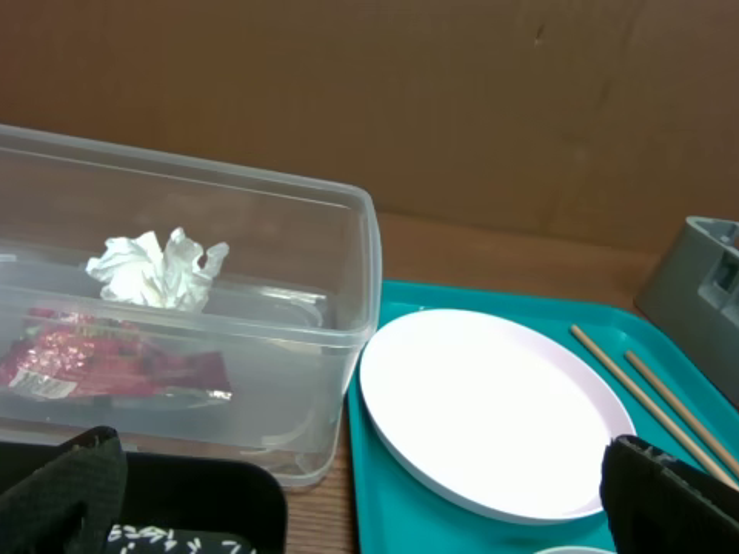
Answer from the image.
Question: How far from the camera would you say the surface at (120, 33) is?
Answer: 51.2 cm

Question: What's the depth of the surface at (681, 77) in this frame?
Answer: 56.2 cm

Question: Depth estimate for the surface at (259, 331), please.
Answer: 22.3 cm

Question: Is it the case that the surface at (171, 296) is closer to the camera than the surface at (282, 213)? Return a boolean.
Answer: true

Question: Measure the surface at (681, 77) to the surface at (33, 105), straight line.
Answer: 72.4 cm

